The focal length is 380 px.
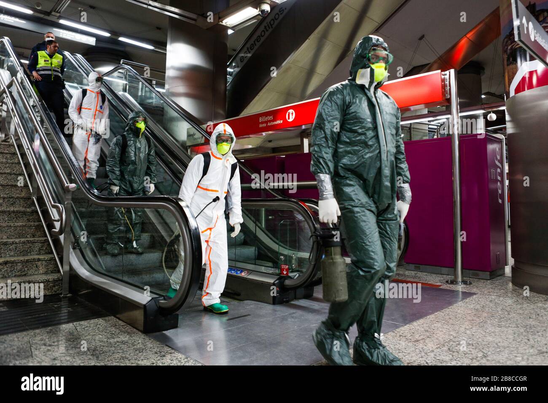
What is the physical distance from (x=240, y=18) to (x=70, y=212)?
22.1ft

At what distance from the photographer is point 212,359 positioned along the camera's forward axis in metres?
2.58

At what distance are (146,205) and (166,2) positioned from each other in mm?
10365

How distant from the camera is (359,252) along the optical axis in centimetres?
224

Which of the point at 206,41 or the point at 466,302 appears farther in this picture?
the point at 206,41

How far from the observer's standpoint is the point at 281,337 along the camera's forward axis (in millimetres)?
3049

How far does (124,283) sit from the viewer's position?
3684 mm

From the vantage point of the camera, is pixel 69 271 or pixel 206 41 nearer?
pixel 69 271

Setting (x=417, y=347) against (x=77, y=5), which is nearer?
(x=417, y=347)

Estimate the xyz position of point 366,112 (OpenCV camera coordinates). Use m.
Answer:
(0.57, -0.55, 2.37)

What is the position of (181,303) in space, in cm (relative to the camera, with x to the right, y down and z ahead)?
(-74, 82, 309)

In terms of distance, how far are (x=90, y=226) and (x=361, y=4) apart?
7.10 metres

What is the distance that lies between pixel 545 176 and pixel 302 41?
6.45 metres

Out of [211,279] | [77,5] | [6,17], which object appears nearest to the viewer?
[211,279]

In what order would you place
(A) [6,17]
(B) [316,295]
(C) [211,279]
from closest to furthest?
(C) [211,279] < (B) [316,295] < (A) [6,17]

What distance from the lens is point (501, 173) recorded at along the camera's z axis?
19.3 feet

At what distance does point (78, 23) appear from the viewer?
508 inches

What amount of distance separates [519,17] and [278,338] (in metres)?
3.14

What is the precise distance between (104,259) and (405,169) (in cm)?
315

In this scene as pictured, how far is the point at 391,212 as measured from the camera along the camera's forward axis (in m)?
2.38

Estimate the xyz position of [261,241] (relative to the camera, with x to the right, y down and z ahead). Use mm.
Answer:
(-147, 486, 4688)

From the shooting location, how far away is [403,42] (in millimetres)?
9648

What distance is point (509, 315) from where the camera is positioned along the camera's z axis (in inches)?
140
